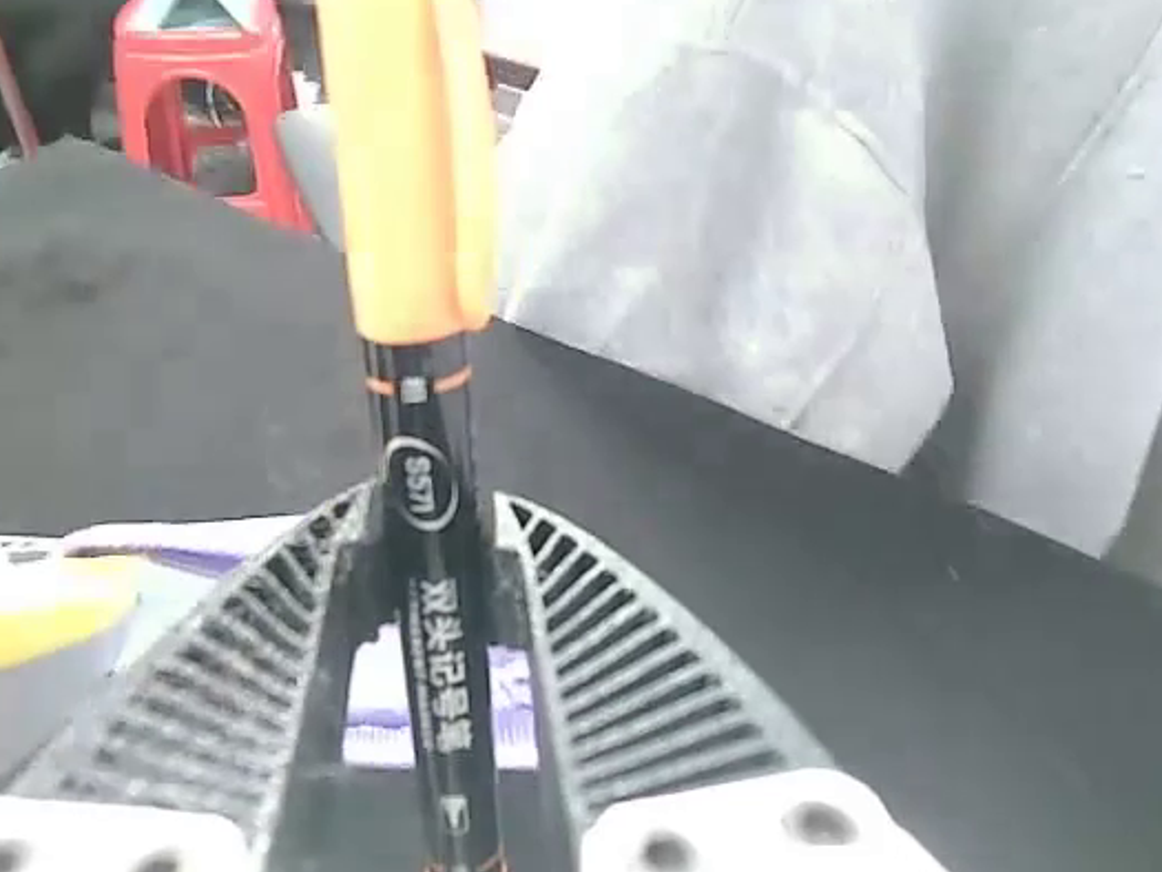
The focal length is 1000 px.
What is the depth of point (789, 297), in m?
0.479
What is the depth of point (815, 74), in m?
0.409
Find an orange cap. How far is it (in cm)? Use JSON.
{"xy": [399, 36], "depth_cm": 10.8}
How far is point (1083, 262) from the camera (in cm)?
51.1
